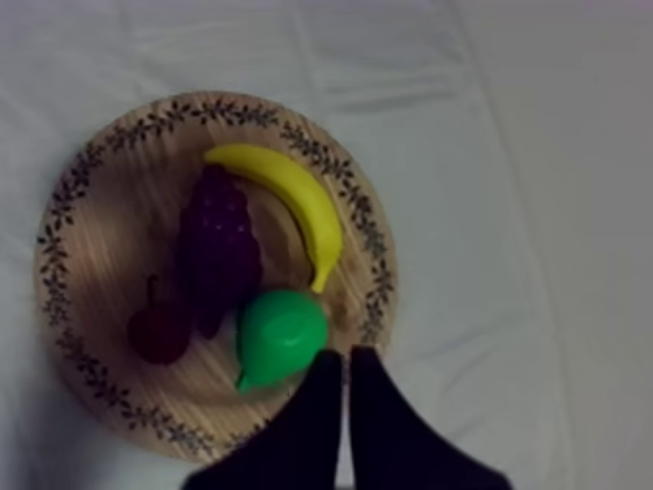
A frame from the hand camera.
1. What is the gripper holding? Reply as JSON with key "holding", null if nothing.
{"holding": null}
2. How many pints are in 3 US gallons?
24 pints
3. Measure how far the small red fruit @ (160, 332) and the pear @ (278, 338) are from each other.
~8.4 cm
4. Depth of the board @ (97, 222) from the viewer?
~36.5 cm
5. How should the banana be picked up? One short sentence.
Grip it across the middle of its curve with light pressure, then lift straight up.
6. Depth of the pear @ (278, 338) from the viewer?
~36.0 cm
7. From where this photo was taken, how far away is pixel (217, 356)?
~38.9 cm
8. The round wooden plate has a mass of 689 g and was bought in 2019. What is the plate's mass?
689 g
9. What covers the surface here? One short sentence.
A pale, slightly wrinkled cloth covers the surface.
